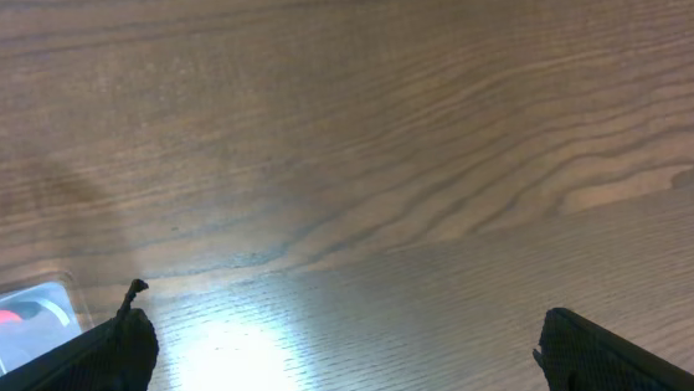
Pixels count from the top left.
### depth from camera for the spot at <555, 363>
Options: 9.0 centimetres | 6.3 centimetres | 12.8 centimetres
9.0 centimetres

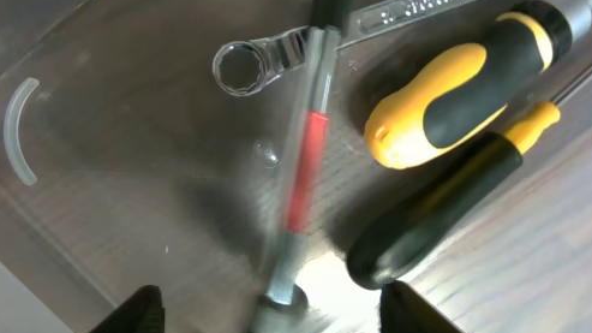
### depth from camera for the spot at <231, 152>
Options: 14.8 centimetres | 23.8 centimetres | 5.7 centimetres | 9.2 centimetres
14.8 centimetres

